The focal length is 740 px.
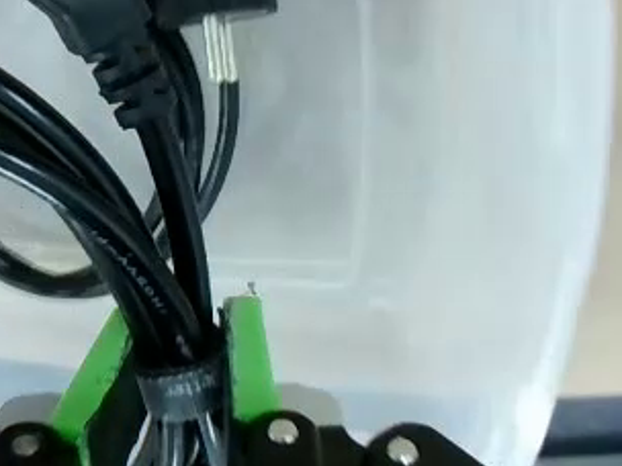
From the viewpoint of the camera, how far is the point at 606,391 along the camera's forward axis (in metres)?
0.32

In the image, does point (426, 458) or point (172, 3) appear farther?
point (172, 3)

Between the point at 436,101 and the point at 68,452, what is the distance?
19.5 centimetres

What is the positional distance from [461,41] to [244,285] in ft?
0.42

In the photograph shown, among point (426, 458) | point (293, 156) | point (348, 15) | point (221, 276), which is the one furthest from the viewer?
point (221, 276)

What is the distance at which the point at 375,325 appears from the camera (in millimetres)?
306

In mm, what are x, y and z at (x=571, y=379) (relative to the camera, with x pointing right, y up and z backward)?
(118, -66, -316)

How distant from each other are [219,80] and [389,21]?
2.48 inches

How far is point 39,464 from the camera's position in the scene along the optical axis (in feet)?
0.31

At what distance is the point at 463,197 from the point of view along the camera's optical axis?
0.912 feet

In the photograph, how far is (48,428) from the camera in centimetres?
10.4

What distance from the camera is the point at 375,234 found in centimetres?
28.6

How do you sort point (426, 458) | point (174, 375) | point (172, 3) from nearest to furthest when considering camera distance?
1. point (426, 458)
2. point (174, 375)
3. point (172, 3)

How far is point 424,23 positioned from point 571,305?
12.3 centimetres

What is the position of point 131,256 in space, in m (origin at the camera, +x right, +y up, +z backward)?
(-0.032, -0.005, -0.133)

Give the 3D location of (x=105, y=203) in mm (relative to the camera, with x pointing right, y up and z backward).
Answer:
(-37, 5, -130)

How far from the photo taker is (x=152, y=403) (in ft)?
0.46

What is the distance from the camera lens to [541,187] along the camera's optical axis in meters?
0.15

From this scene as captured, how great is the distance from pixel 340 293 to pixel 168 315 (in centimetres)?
16.6

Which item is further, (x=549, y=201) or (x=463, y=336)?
(x=463, y=336)

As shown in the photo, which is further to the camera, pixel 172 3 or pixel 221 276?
pixel 221 276

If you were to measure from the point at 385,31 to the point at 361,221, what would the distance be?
74 mm

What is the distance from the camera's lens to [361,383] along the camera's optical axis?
0.32 metres
